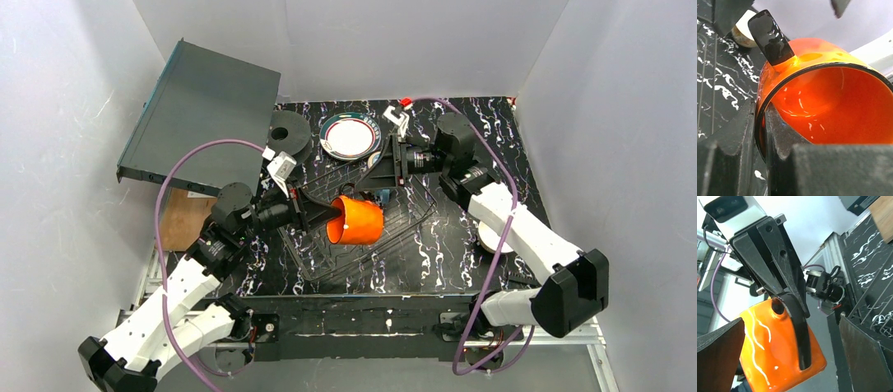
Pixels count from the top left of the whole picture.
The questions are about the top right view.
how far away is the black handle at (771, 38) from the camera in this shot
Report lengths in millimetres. Approx. 117 mm
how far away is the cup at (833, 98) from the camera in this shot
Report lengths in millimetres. Approx. 174 mm
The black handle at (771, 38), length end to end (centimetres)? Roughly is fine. Approx. 3 cm
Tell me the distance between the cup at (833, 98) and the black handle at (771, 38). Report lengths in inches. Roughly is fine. Approx. 3 in
